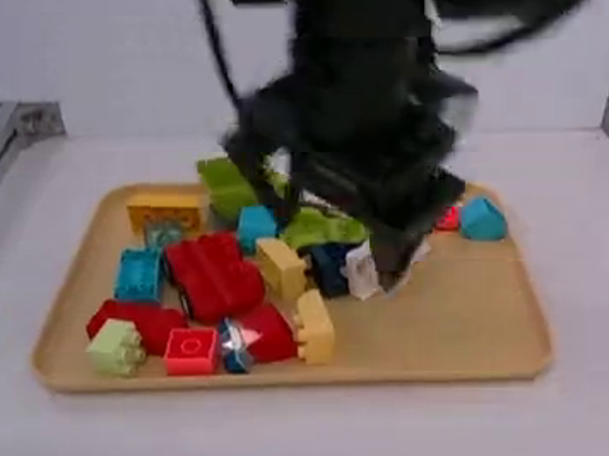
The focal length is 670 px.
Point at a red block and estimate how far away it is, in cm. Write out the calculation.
Position in the image: (194, 345)
Edge pixels: (166, 351), (216, 351)
Apparent size = 216 - 166 = 50 px
True size ≈ 3.4 cm
Distance = focal length × true size / apparent size = 670 × 3.4 / 50 = 45.6 cm
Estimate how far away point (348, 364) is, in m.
0.493
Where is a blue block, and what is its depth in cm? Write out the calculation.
Position in the image: (483, 222)
Edge pixels: (461, 218), (503, 218)
Apparent size = 503 - 461 = 42 px
True size ≈ 3.9 cm
Distance = focal length × true size / apparent size = 670 × 3.9 / 42 = 62.2 cm
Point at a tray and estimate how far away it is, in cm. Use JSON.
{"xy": [467, 320], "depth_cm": 53.8}
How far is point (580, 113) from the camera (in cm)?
80.5
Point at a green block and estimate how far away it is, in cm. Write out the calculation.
Position in the image: (113, 350)
Edge pixels: (99, 372), (135, 328)
Apparent size = √((135 - 99)² + (372 - 328)²) = 57 px
True size ≈ 3.8 cm
Distance = focal length × true size / apparent size = 670 × 3.8 / 57 = 44.7 cm
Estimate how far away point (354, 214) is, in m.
0.339
